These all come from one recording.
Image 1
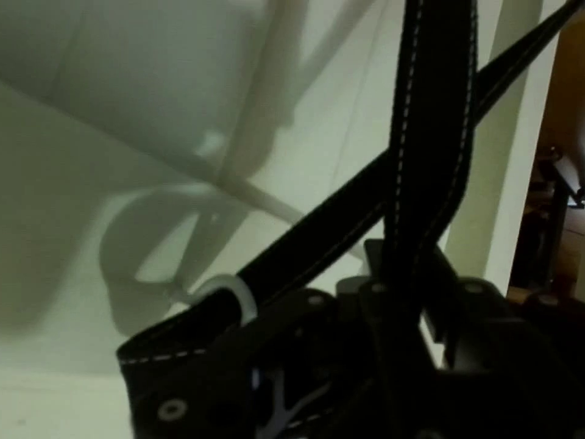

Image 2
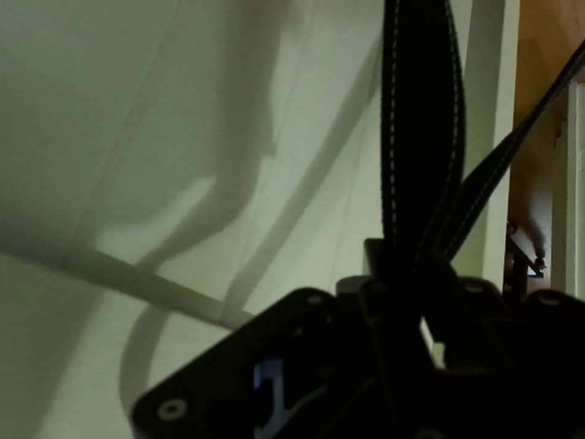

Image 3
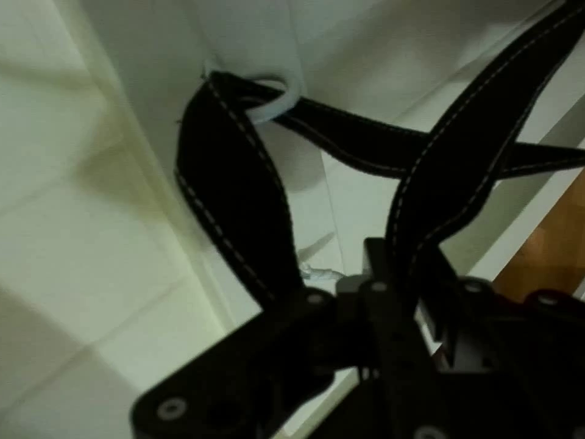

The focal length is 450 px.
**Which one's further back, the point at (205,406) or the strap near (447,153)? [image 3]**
strap near (447,153)

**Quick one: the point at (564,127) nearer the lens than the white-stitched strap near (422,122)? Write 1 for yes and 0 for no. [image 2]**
0

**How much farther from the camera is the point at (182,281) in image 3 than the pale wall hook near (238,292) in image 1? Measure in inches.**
3.2

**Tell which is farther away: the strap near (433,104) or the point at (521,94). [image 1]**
point at (521,94)

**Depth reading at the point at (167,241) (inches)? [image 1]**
7.7

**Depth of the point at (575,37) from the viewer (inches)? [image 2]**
51.0

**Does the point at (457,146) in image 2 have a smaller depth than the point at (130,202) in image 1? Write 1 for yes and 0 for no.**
1

